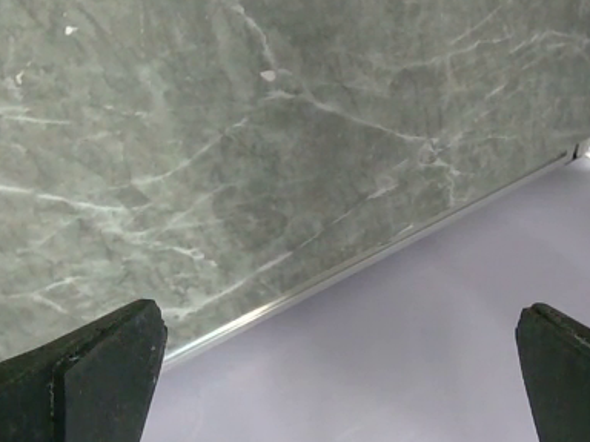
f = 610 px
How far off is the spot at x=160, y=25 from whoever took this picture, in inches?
14 in
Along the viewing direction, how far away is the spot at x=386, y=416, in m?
0.48 m
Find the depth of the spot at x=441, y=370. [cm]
51 cm
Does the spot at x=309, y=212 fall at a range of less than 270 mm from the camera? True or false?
False
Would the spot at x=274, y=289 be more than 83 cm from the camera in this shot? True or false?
False
